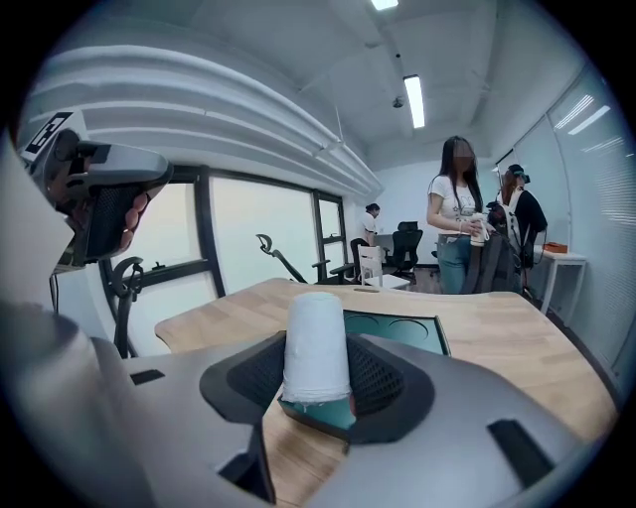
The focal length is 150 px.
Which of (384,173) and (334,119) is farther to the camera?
(384,173)

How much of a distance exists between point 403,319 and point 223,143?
5.251ft

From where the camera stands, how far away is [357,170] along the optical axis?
2161mm

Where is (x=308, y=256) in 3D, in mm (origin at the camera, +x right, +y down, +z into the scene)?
(-162, -1, 2320)

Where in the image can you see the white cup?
[316,342]

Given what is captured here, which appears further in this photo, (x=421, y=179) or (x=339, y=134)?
(x=421, y=179)

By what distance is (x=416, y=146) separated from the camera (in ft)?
8.814

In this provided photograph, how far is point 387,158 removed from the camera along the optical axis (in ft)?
10.344

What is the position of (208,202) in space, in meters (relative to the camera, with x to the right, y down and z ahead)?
(-0.966, -0.471, 1.080)

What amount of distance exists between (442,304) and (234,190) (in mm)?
1839

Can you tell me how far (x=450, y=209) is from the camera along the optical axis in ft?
2.292

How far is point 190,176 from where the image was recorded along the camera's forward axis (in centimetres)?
93.7

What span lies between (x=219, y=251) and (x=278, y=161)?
111.8 cm

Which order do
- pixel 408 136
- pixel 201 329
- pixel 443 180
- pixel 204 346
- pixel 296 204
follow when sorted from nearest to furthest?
pixel 204 346 → pixel 201 329 → pixel 443 180 → pixel 296 204 → pixel 408 136

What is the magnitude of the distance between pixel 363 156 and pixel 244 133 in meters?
3.137

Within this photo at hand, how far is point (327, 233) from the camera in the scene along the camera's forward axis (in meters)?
2.752

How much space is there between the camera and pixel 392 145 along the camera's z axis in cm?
299.3

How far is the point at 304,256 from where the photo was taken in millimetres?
2250
